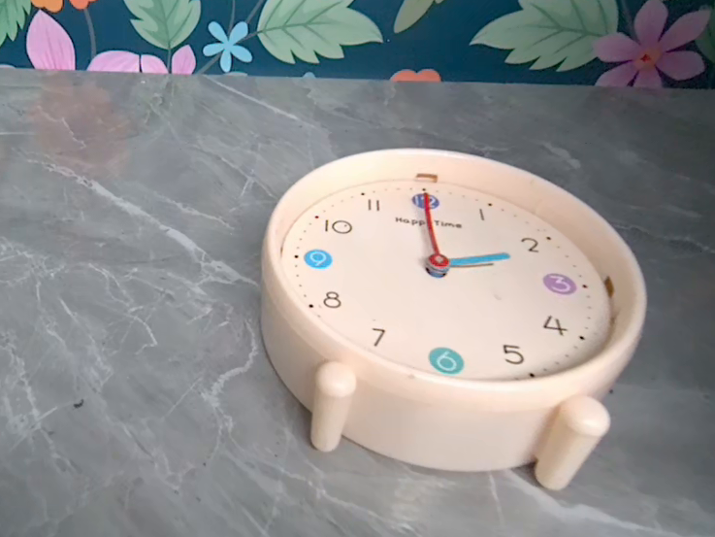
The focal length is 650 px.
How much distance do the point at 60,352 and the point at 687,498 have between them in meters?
0.213

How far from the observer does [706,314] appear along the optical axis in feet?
0.988

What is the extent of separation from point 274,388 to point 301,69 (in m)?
0.262

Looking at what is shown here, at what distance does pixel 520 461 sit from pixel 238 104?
268 mm

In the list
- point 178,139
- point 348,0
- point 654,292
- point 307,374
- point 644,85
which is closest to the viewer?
point 307,374

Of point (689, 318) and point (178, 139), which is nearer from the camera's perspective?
point (689, 318)

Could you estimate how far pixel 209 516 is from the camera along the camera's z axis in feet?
0.644

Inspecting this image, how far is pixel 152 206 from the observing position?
312 millimetres

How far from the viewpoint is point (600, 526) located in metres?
0.220

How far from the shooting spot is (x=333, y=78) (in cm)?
44.5

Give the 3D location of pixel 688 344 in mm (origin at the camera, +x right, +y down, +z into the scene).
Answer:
(115, 27, 287)

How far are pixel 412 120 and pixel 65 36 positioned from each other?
241mm

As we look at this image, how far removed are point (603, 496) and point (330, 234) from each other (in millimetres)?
116

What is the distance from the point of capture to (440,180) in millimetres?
287

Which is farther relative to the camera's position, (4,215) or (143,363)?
(4,215)

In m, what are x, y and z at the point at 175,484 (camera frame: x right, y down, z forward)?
(-0.059, 0.065, 0.202)

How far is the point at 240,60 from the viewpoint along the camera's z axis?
17.17 inches

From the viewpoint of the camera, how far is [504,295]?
0.801 feet

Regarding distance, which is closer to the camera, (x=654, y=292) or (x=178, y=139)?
(x=654, y=292)

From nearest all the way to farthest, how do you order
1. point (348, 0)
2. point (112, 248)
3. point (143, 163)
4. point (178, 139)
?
1. point (112, 248)
2. point (143, 163)
3. point (178, 139)
4. point (348, 0)

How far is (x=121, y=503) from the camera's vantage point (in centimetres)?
19.4

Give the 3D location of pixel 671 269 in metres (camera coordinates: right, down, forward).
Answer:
(0.123, 0.001, 0.321)

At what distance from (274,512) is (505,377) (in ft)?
0.262
